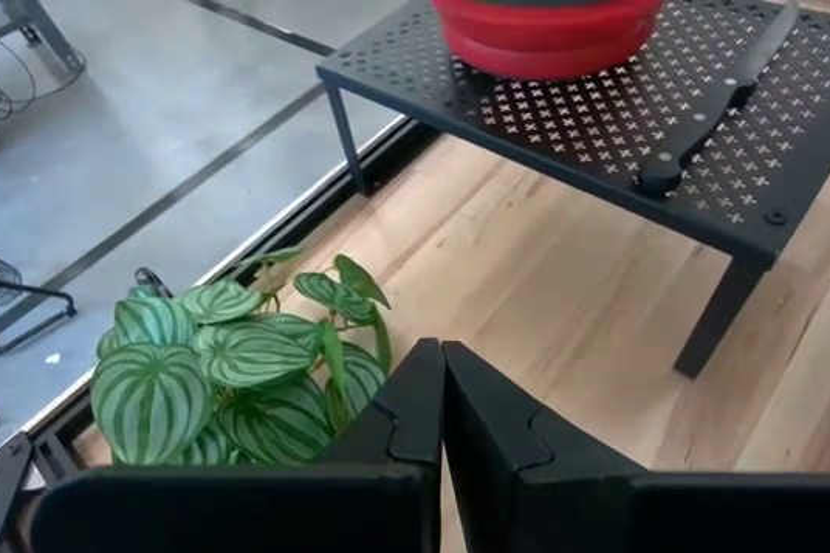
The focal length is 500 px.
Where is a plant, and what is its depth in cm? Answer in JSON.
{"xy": [209, 397], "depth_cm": 22.7}
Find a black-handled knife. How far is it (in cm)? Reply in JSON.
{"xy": [668, 161], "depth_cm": 25.1}
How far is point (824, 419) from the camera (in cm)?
30.9
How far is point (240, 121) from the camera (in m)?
2.116
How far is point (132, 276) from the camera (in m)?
1.666
